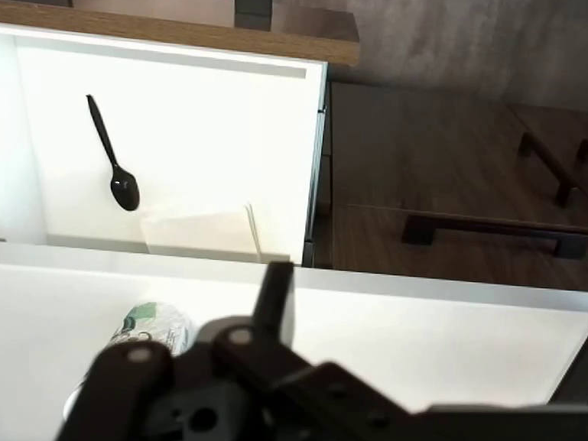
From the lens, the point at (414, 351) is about 0.58 metres away.
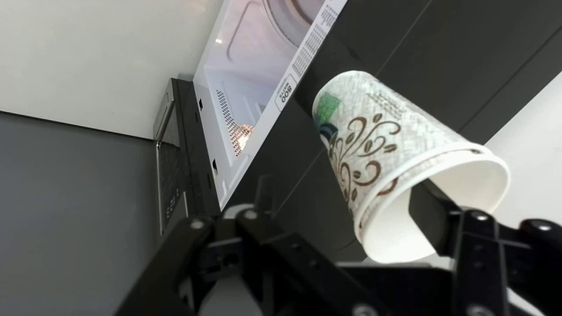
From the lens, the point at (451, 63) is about 0.28 metres away.
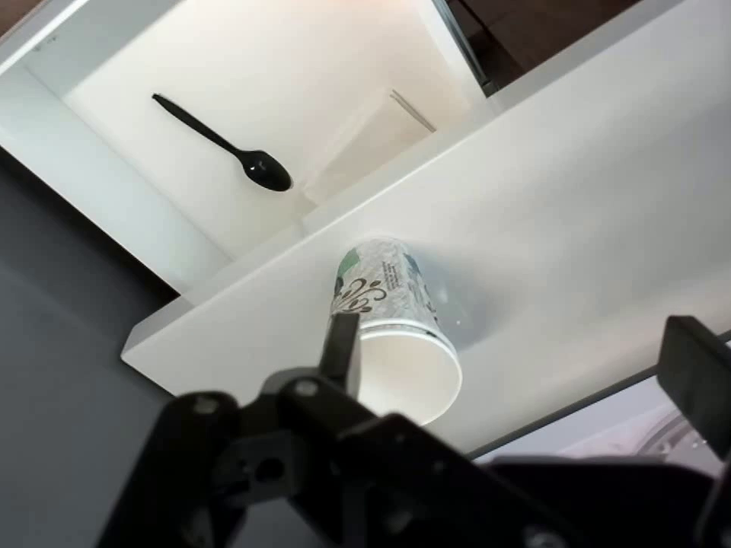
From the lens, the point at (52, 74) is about 0.49 metres away.
